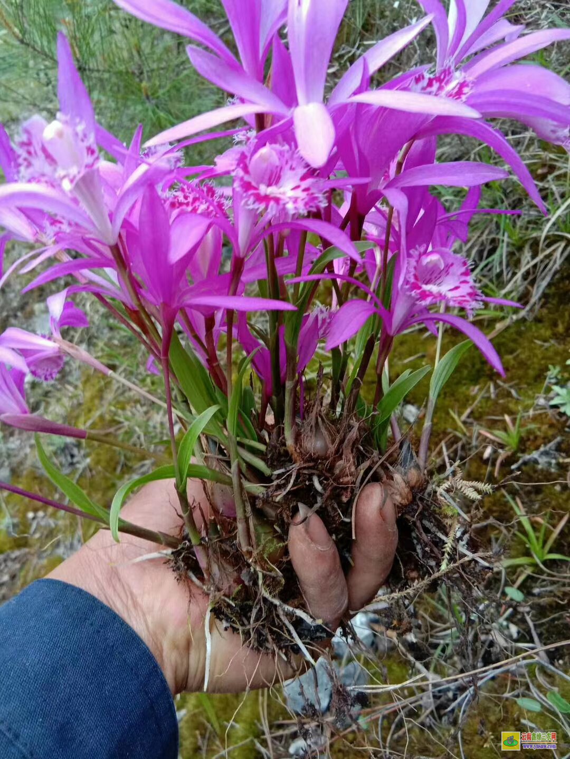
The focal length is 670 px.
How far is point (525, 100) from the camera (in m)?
0.247
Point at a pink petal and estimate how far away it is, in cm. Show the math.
Location: (415, 103)
Opposite edges: (347, 98), (477, 110)
Size in pixels = √((477 - 347)² + (110 - 98)²) = 131 px
Actual size ≈ 4.5 cm
Depth = focal length × actual size / size in pixels = 670 × 4.5 / 131 = 23.0 cm
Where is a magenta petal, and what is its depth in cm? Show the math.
Location: (205, 122)
Opposite edges: (144, 143), (269, 108)
Size in pixels = √((269 - 144)² + (143 - 108)²) = 130 px
Actual size ≈ 4.6 cm
Depth = focal length × actual size / size in pixels = 670 × 4.6 / 130 = 23.7 cm
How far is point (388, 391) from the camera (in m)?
0.329
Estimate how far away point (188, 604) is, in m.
0.380
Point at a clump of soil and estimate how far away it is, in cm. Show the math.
Location: (328, 496)
Opposite edges: (214, 608), (414, 460)
Size in pixels = √((414 - 214)² + (608 - 460)²) = 249 px
Actual size ≈ 13.0 cm
Depth = focal length × actual size / size in pixels = 670 × 13.0 / 249 = 35.0 cm
